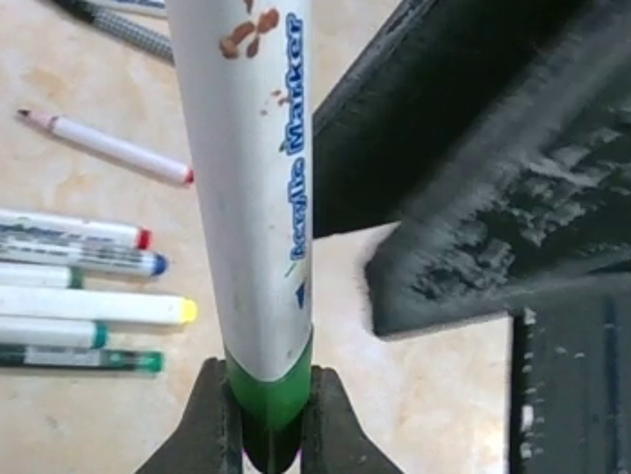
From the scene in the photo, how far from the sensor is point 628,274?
3.79 inches

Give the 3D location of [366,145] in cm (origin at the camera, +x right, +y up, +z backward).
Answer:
(0.7, 1.3, -11.4)

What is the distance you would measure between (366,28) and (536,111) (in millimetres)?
417

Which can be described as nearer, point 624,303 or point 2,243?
point 2,243

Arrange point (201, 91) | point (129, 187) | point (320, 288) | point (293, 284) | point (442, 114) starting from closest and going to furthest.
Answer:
1. point (201, 91)
2. point (293, 284)
3. point (442, 114)
4. point (129, 187)
5. point (320, 288)

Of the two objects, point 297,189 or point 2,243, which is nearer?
point 297,189

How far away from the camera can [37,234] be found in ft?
1.11

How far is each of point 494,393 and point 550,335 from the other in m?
0.06

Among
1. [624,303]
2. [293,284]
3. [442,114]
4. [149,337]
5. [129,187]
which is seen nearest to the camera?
[293,284]

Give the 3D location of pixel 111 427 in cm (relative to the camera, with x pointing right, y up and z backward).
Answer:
(-8.8, -8.2, -32.7)

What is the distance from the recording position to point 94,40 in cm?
39.8

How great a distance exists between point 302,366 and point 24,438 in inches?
9.47

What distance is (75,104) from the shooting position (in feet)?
1.25

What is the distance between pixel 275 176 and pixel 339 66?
0.39 m

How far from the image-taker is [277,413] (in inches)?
4.41

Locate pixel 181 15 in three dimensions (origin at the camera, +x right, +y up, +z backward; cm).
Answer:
(-1.2, 1.9, -7.0)

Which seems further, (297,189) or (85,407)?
(85,407)

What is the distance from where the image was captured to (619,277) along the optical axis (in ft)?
0.32

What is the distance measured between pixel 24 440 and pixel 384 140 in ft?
0.83

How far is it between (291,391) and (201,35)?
57mm

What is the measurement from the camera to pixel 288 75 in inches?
2.96

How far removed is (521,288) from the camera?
91mm

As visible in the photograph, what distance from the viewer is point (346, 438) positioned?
103 millimetres
